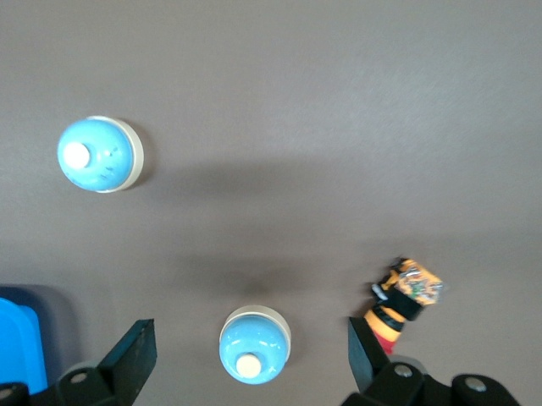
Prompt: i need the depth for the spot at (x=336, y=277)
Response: around 28.2 cm

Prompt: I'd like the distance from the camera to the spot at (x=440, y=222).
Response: around 26.6 cm

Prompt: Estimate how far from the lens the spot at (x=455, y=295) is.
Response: around 27.4 cm

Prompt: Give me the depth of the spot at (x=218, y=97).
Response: around 26.8 cm

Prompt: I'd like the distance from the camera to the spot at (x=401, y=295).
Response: around 25.3 cm

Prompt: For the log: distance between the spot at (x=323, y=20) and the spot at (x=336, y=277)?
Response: around 20.7 cm

